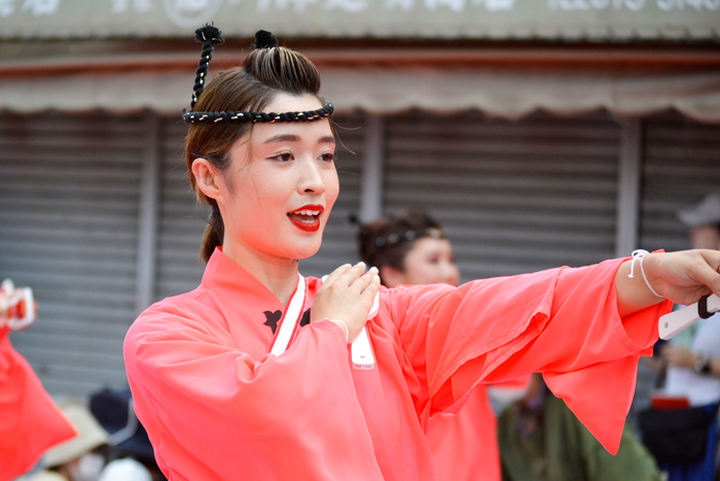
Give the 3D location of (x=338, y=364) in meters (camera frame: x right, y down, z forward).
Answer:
(-0.04, 0.23, 2.69)

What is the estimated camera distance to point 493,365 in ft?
9.88

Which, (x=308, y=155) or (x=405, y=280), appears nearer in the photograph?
(x=308, y=155)

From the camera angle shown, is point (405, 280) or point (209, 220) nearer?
point (209, 220)

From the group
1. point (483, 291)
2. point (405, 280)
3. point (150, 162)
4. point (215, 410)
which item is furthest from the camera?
point (150, 162)

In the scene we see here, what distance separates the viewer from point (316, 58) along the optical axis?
25.8 feet

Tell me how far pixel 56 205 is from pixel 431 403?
7322 millimetres

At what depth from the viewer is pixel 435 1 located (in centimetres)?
756

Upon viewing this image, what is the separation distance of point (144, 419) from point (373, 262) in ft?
14.4

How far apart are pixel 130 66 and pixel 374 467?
242 inches

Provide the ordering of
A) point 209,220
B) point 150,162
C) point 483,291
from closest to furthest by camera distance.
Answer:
point 483,291 < point 209,220 < point 150,162

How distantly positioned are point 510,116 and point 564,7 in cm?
62

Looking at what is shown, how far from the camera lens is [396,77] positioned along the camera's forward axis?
7.74 m

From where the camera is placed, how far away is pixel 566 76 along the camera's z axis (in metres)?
7.36

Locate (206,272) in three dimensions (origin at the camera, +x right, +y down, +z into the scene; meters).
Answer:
(-0.38, 0.08, 3.50)

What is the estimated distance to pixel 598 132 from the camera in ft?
28.1

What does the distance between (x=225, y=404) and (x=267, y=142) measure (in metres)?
0.77

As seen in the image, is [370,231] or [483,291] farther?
[370,231]

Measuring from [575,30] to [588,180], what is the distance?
163 centimetres

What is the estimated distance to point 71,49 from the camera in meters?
8.77

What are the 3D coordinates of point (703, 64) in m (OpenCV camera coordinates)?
(1.72, -0.88, 7.11)

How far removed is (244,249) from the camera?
3383 mm

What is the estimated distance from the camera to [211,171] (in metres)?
3.35
